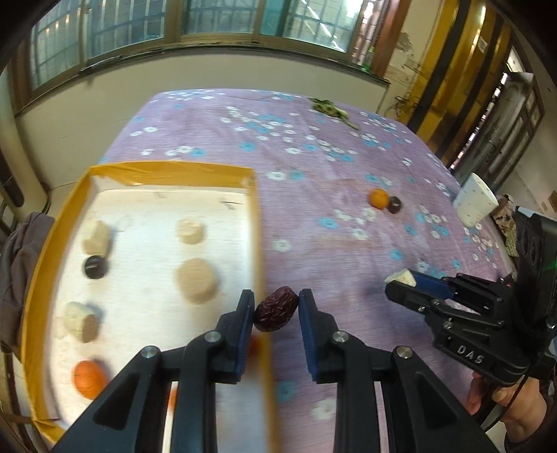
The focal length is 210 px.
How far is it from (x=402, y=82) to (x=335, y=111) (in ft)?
3.80

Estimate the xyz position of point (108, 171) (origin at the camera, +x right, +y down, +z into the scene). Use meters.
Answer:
(-0.214, -0.088, 0.203)

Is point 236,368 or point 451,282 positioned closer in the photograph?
point 236,368

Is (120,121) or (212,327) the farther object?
(120,121)

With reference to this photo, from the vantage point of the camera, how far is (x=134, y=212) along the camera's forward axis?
216 millimetres

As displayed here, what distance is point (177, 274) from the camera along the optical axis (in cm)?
16.2

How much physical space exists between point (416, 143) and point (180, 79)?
1186mm

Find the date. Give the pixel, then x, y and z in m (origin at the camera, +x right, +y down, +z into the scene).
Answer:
(275, 309), at (0.001, 0.038, 0.113)

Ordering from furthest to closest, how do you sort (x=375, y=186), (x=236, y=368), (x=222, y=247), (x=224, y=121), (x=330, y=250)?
(x=224, y=121), (x=375, y=186), (x=330, y=250), (x=222, y=247), (x=236, y=368)

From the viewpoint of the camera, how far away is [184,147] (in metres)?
0.31

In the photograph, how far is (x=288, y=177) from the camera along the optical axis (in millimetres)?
305

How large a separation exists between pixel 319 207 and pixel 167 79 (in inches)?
47.11

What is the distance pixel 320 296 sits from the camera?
209mm

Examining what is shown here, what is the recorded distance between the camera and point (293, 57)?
0.87m

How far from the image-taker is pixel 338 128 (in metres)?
0.46

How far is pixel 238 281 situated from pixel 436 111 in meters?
1.60

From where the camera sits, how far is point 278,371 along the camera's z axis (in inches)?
6.31

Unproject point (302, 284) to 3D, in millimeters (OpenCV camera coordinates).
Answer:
(28, 46, 213)
